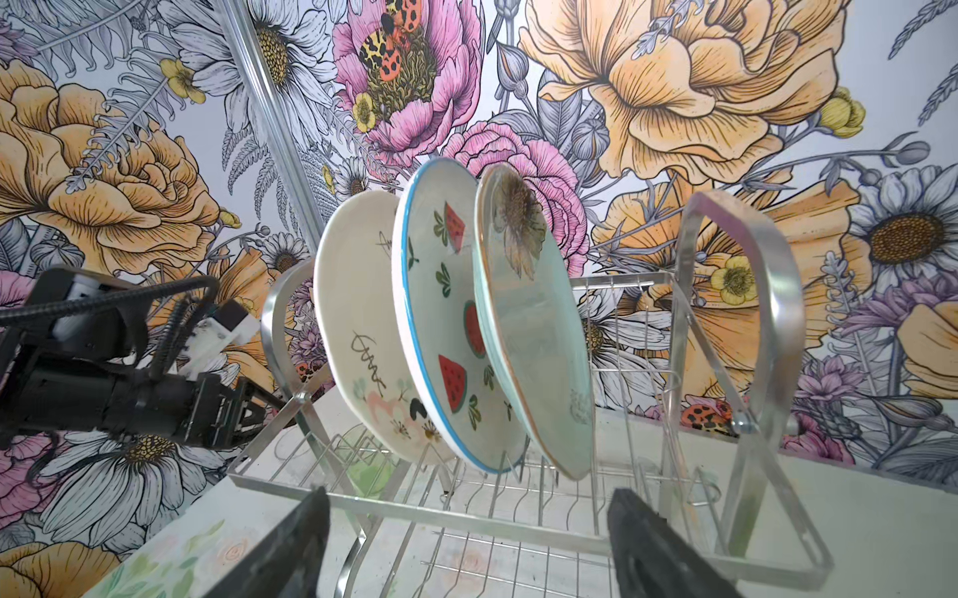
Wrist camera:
- Range to the watermelon-print plate at (452, 332)? I need it in cm.
- 21.5cm.
- The cream plate at (358, 321), left or right of the fingertips, and how much? I need it in cm.
- Left by 7.1cm.
- In the approach direction, what's the distance between the fingertips and the cream plate at (358, 321)? I need it in cm.
- 13.5cm.
- lateral delta fingertips to the watermelon-print plate at (452, 332)
I need it in cm.
- Left by 0.9cm.
